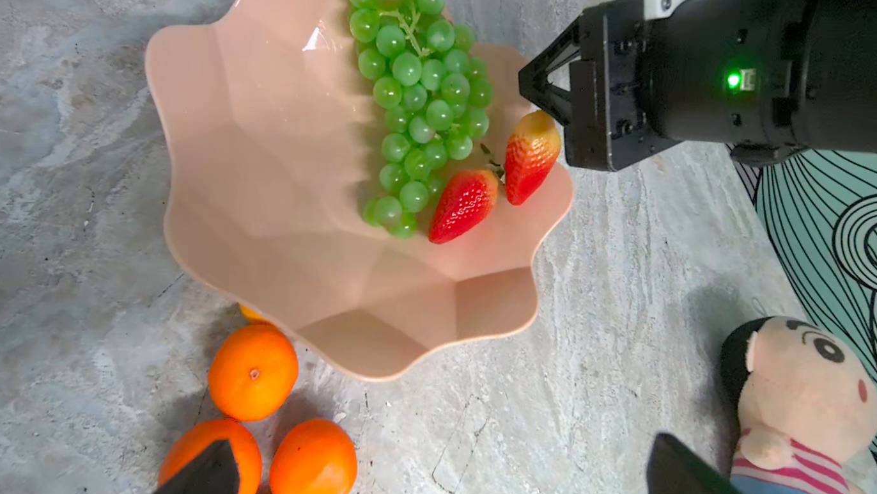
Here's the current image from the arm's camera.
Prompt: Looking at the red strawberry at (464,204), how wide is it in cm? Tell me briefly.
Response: 3.3 cm, roughly.

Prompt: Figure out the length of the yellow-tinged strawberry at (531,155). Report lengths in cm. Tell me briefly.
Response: That's around 5.5 cm.

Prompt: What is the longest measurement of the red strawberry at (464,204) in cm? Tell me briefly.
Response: 4.8 cm, roughly.

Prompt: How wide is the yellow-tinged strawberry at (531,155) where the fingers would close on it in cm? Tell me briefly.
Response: Somewhere near 3.1 cm.

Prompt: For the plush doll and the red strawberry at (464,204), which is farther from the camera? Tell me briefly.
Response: The plush doll is more distant.

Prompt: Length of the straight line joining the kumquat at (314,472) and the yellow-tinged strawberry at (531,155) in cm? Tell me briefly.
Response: About 19.9 cm apart.

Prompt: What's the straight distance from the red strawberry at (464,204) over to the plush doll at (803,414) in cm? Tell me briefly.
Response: It comes to 30.4 cm.

